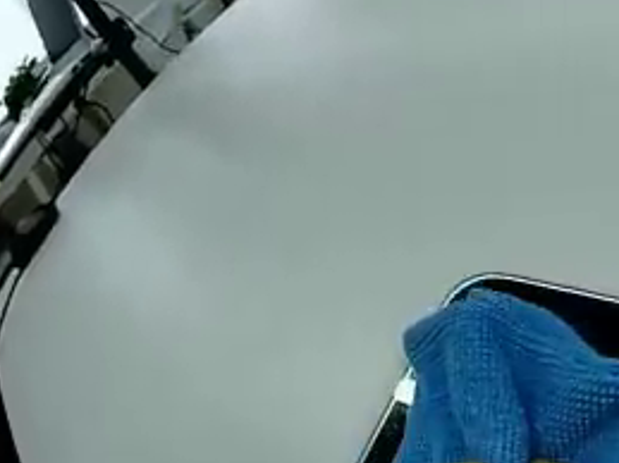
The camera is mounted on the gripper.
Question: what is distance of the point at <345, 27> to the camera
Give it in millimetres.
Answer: about 428 mm

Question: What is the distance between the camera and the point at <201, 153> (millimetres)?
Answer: about 419 mm

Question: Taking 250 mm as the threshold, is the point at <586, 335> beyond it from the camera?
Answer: nope

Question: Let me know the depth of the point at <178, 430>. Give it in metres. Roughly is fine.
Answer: about 0.23 m

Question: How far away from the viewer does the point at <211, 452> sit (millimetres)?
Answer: about 208 mm

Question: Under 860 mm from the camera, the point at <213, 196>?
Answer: yep

